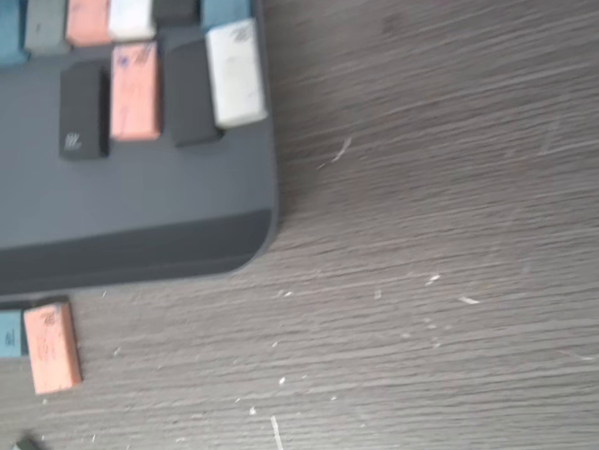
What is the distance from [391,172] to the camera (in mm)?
217

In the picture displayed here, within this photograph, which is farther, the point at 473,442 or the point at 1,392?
the point at 1,392

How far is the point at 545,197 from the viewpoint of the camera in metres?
0.205

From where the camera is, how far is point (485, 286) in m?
0.204

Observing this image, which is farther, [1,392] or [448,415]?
[1,392]

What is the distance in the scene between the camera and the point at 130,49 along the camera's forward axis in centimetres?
23.3

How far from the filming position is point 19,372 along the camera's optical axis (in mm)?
238

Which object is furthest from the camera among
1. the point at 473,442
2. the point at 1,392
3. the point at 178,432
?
the point at 1,392

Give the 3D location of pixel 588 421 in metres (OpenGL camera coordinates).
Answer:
(0.124, -0.080, -0.190)

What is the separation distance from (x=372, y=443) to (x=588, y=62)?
188 mm

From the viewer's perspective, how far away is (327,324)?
213 mm

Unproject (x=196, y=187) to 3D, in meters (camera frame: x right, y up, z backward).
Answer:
(-0.056, 0.018, -0.231)

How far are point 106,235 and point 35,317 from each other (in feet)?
0.193

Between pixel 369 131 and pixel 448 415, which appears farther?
pixel 369 131

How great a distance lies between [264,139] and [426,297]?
4.29 inches

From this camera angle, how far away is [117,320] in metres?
0.231

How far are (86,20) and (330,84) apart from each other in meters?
0.138

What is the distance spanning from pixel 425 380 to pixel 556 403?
5.5cm

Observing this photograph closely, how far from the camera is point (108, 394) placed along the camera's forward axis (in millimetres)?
227

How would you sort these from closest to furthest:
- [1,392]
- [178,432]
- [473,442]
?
[473,442], [178,432], [1,392]

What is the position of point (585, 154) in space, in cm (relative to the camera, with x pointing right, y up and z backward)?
(12.5, 2.7, -20.5)

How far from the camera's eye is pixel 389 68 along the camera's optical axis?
0.733 feet

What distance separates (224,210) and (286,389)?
91mm
